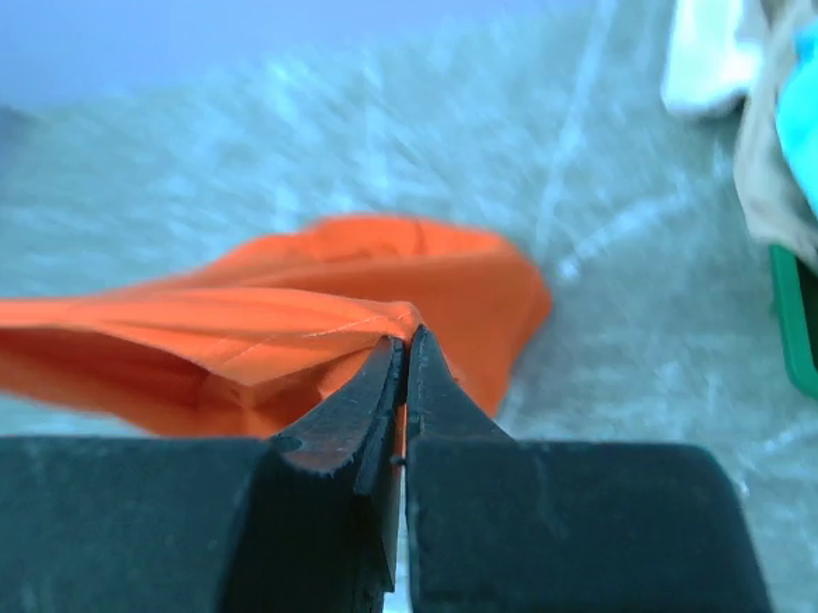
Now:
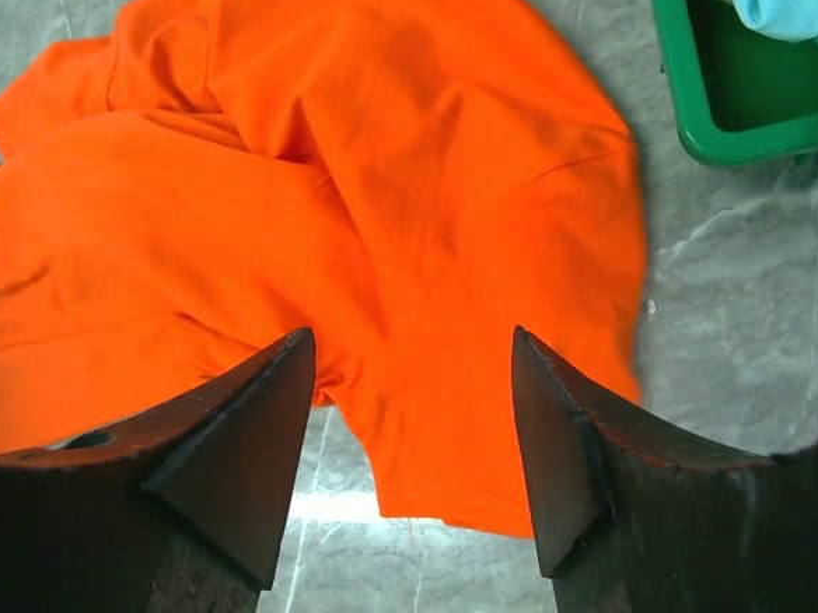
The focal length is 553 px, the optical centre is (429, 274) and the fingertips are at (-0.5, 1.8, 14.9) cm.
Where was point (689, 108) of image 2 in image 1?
[798, 352]
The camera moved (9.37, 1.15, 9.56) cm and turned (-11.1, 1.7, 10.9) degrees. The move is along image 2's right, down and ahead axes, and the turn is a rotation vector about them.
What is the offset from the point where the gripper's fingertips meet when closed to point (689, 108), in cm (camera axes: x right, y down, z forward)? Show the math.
Match in image 1: (798, 352)
Lens distortion: small
Without the rotation = (798, 352) rotated by (11.1, -1.7, -10.9) degrees = (774, 176)
Parallax in x = 774 - 689 = 85 px
Pixels from centre = 774 - 429 = 345 px
Depth = (focal length * move right - pixels from centre * move ahead) / parallax = (553 * 9.37 - 345 * 9.56) / 85 = (5181.61 - 3298.2) / 85 = 1883.41 / 85 = 22.2 cm
Right of the camera = (x - centre x) * depth / focal length = (689 - 429) * 22.2 / 553 = 10.4 cm
Down from the camera = (y - centre y) * depth / focal length = (108 - 274) * 22.2 / 553 = -6.7 cm
Offset = (right, down, depth) - fingertips = (10.4, -6.7, 22.2) - (-0.5, 1.8, 14.9) = (10.9, -8.5, 7.3) cm
Would the fingertips close on that exact spot? no
